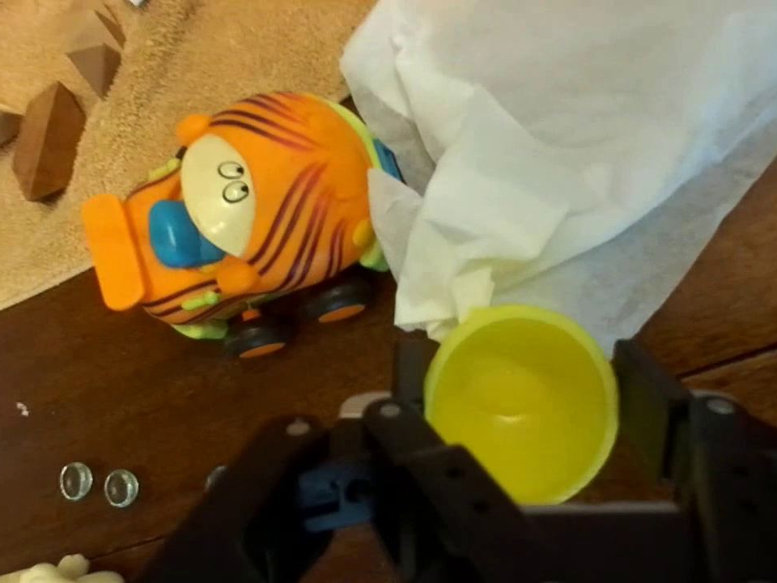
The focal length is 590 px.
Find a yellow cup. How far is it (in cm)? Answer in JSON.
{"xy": [519, 383], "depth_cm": 17.0}
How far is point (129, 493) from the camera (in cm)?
30.7
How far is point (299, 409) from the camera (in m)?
0.273
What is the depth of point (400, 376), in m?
0.142
